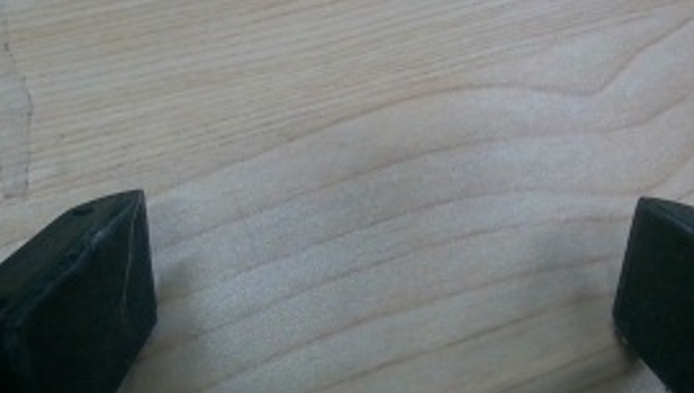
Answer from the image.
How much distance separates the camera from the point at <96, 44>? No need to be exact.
Around 13 cm.

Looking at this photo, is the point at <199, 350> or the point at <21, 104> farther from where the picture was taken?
The point at <21, 104>.

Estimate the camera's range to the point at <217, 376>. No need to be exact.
Around 10 cm.

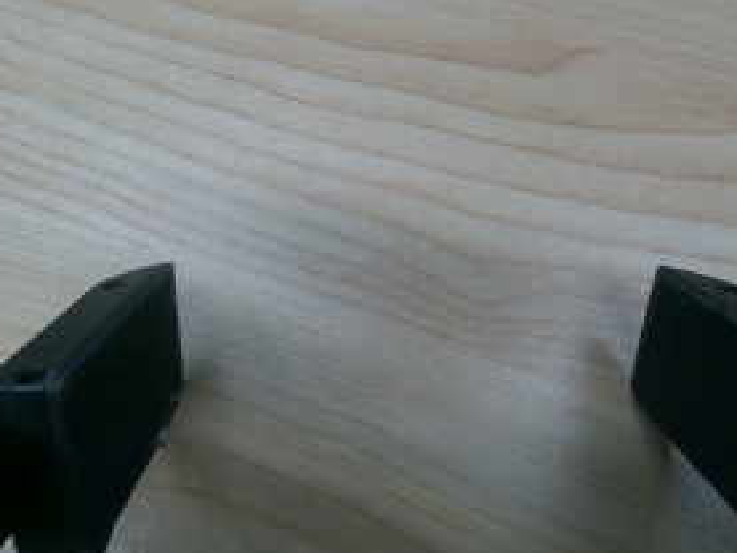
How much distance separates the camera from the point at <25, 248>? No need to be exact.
Around 11 cm.

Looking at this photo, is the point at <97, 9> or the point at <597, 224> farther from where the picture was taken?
The point at <97, 9>.

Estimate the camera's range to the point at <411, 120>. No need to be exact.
Around 13 cm.

